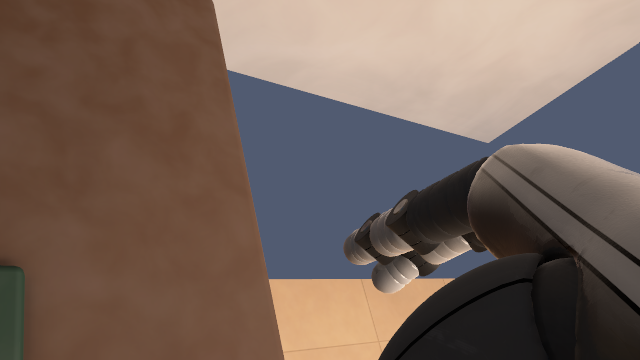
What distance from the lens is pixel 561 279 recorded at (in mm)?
79

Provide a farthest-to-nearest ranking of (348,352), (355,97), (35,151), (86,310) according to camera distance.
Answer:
(355,97) > (348,352) > (35,151) > (86,310)

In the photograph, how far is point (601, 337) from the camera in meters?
0.066

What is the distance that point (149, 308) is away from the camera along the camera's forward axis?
337 mm

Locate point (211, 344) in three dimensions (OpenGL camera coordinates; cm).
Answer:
(-7.3, -11.0, -35.0)

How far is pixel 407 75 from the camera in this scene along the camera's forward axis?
2054mm

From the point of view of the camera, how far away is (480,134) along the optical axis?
2650 mm

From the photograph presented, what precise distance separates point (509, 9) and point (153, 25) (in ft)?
5.485

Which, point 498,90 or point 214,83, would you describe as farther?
point 498,90

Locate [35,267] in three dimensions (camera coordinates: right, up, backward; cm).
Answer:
(-16.7, -5.1, -30.7)

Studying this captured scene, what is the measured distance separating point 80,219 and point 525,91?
7.716ft

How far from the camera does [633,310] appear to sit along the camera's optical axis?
63 millimetres

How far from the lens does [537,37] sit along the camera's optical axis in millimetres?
2037

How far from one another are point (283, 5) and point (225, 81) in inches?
46.44

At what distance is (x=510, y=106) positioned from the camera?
2.468m

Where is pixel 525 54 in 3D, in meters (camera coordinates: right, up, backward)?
(0.832, 0.508, -2.119)

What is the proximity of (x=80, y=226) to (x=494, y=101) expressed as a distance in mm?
2298

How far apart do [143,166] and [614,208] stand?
0.354 meters

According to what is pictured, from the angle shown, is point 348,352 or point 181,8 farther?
point 348,352

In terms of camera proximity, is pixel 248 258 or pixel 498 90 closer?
pixel 248 258

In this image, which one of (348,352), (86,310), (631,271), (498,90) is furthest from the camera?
(498,90)

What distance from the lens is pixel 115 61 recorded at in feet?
1.382

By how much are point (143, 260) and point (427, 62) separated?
1815 millimetres
